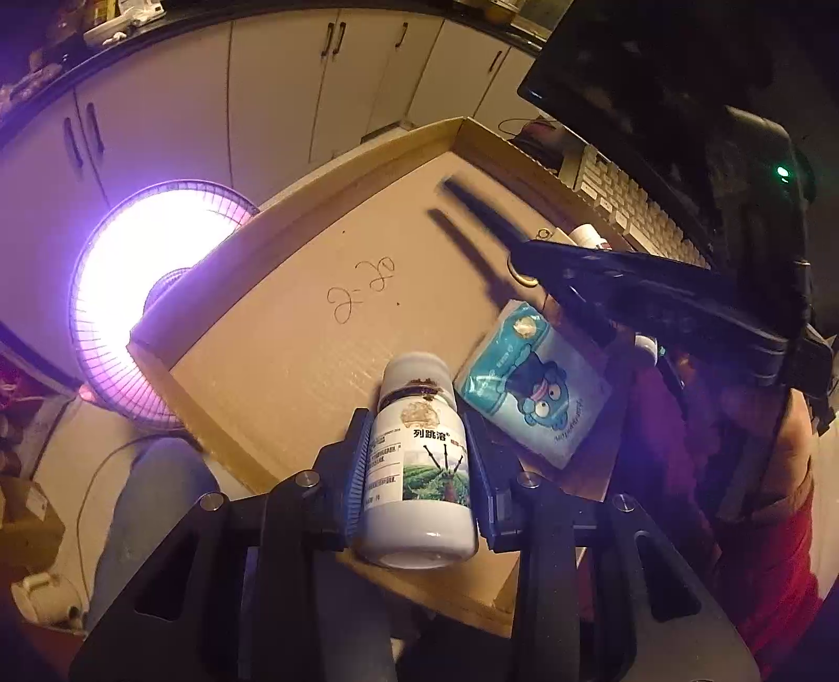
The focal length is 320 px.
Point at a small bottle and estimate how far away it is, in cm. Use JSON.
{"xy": [418, 522], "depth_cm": 7.7}
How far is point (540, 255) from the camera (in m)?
0.155
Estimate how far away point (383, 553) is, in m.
0.076
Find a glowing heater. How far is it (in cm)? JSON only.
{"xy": [164, 228], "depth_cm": 38.5}
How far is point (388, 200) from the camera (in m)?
0.205
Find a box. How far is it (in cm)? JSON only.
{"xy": [278, 337], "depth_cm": 14.4}
